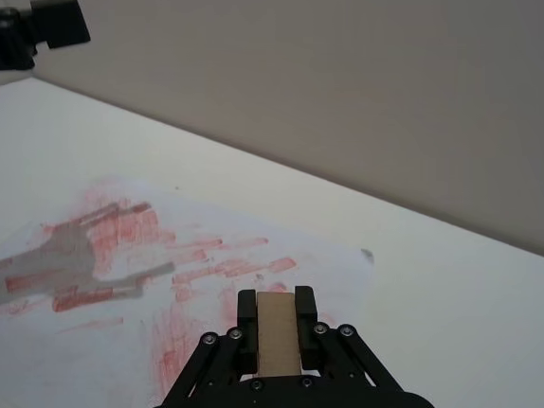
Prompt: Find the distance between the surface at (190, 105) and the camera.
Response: 46.0 cm

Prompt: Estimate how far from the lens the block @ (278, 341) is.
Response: 15.0 cm

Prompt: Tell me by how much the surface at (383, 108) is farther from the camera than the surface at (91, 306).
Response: 5.7 cm

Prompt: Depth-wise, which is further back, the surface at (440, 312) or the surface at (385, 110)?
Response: the surface at (385, 110)

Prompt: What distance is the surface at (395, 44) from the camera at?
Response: 28.8 cm

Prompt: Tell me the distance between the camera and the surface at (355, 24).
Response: 29.6 cm

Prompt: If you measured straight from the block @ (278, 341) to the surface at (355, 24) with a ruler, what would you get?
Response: 25.4 cm

